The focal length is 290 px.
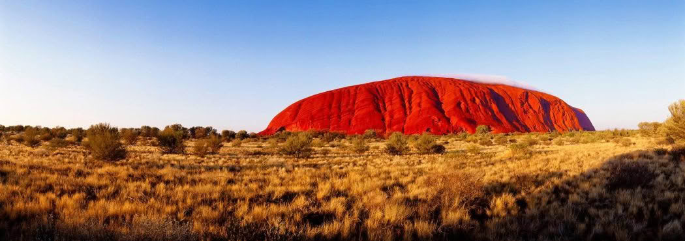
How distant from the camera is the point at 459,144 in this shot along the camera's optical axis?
35031mm

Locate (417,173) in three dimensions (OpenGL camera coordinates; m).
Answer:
(2.77, -1.95, -10.66)

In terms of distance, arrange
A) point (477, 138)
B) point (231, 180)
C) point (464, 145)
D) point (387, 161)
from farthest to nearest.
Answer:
point (477, 138), point (464, 145), point (387, 161), point (231, 180)

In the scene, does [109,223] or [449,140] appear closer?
[109,223]

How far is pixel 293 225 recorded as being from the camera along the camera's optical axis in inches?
179

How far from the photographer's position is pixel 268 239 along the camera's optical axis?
3.85 meters

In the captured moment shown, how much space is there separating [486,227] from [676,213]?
12.8ft

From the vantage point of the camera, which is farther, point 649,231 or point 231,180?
point 231,180

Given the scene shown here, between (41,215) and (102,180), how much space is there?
3566mm

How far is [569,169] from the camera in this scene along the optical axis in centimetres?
1034

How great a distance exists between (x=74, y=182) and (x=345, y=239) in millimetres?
7447

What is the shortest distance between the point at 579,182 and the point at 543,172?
191cm

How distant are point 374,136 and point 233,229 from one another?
57.6 meters

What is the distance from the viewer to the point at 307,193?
7344 millimetres

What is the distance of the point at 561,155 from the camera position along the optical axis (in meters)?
15.4

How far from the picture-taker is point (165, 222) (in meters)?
4.16

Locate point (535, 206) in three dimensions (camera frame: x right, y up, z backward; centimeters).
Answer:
(404, -180, -610)

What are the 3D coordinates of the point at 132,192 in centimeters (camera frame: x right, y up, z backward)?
(-469, -161, -650)

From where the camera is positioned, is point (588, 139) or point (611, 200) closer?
point (611, 200)

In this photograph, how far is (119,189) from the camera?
22.6 feet

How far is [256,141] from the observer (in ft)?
137

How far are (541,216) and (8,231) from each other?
8.46 meters

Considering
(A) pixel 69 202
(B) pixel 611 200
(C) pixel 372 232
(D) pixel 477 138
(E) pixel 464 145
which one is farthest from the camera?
(D) pixel 477 138
